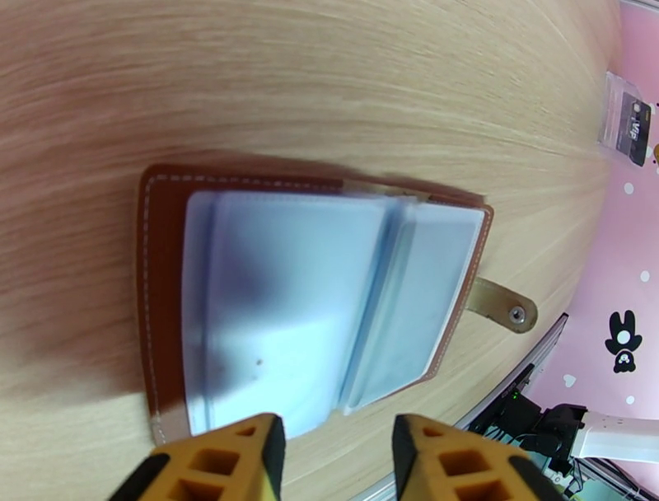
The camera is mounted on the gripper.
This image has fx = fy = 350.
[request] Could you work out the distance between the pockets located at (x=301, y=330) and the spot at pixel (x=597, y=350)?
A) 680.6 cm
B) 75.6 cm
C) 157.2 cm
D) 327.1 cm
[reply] B)
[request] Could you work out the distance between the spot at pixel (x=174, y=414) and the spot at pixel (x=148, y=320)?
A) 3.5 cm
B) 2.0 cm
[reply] A)
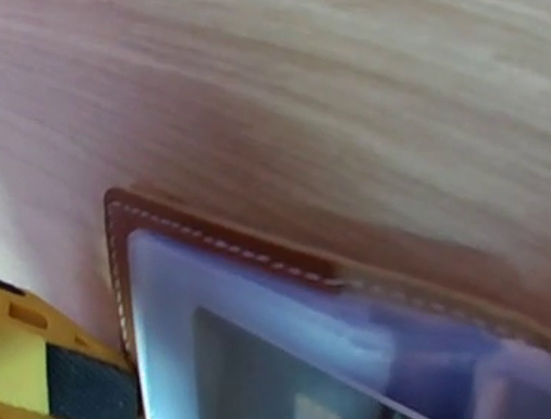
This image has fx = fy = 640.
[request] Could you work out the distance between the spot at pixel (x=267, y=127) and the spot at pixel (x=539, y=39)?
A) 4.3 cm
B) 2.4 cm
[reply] A)
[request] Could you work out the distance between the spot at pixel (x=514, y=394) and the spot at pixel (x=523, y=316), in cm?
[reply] 1.0 cm.
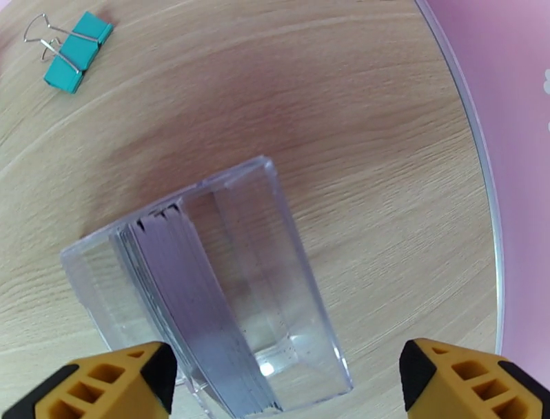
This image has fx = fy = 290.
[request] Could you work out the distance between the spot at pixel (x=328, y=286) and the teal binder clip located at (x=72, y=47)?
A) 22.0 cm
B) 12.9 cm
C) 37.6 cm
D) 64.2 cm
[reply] A)
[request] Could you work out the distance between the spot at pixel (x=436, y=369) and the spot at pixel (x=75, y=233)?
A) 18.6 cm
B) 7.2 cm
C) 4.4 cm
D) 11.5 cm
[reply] A)
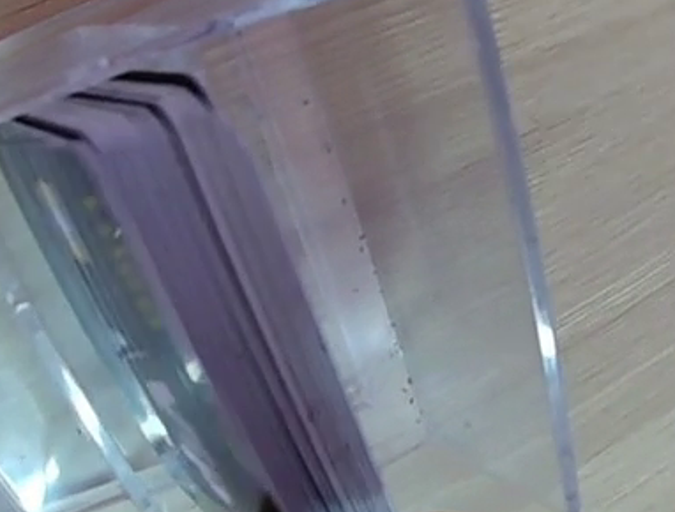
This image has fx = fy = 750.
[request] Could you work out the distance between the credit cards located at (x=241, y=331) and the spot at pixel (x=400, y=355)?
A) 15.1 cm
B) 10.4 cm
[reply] B)
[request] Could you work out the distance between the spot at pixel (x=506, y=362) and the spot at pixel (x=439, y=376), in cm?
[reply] 1.9 cm.
